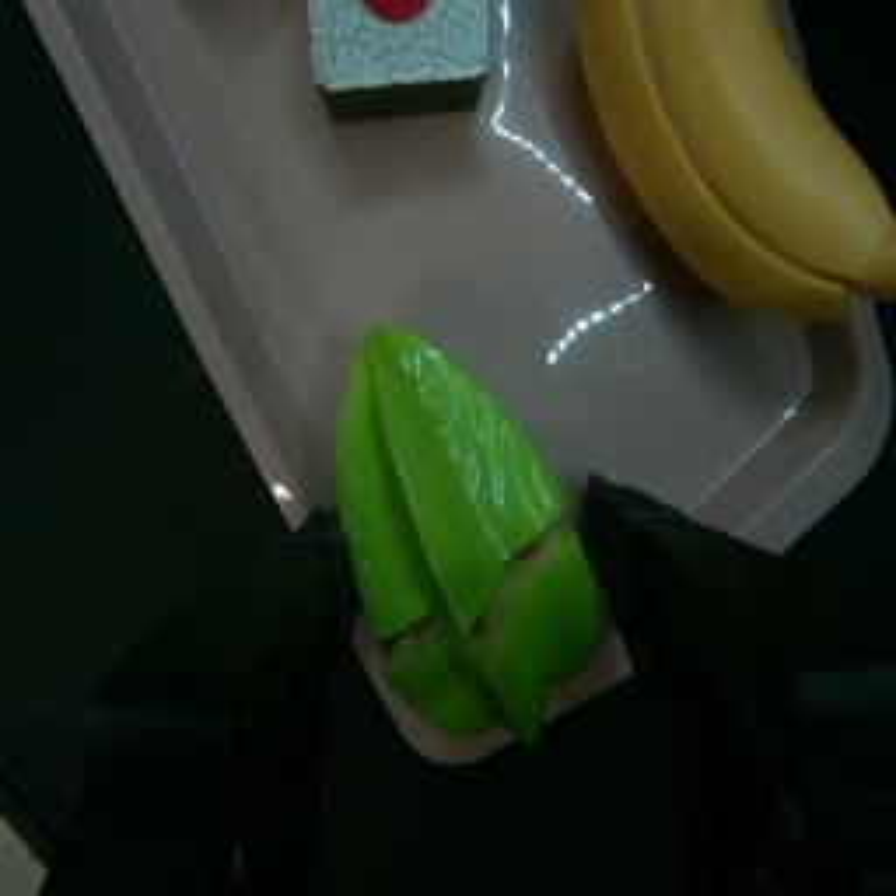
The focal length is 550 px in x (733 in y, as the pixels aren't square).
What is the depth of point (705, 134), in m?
0.118
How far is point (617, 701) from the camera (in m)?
0.163
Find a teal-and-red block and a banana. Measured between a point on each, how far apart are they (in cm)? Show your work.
Teal-and-red block: pixel (386, 43), depth ≈ 12.2 cm
Banana: pixel (719, 159), depth ≈ 11.8 cm
Offset in the image plane ≈ 7.5 cm
Depth offset = 12.2 − 11.8 = 0.4 cm
Distance = √(offset in the image plane² + depth offset²) = √(7.5² + 0.4²) = 7.5 cm
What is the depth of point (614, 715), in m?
0.164
